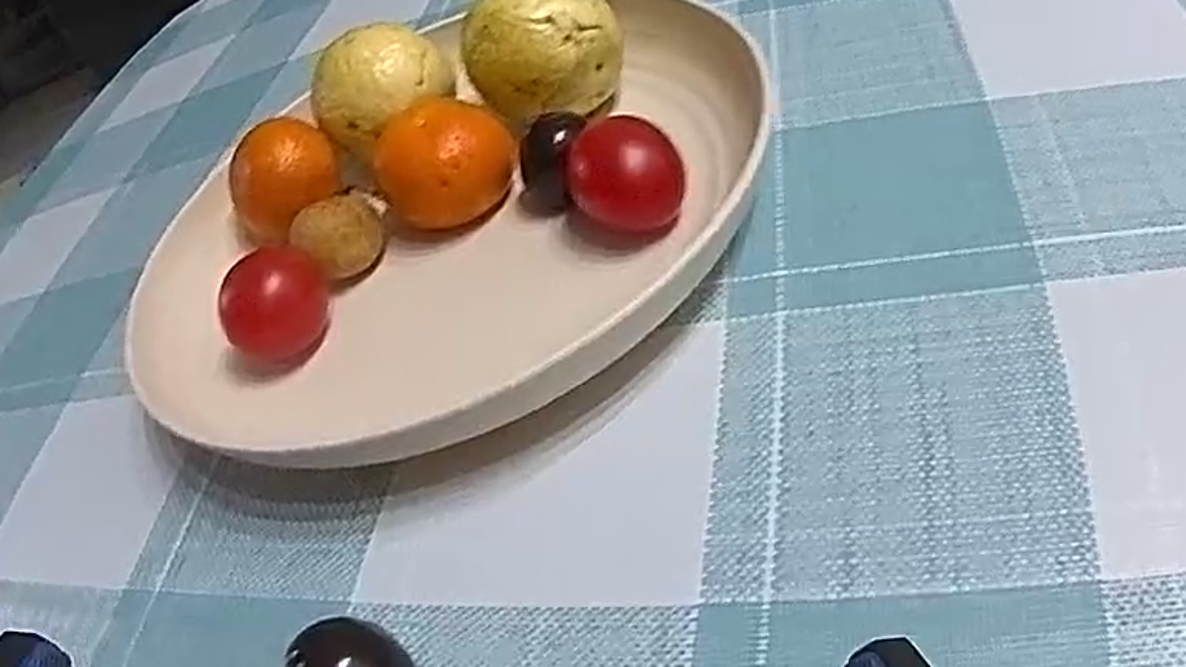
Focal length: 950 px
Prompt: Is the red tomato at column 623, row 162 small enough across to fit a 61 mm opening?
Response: yes

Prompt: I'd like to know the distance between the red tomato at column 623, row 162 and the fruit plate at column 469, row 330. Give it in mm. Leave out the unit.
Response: 57

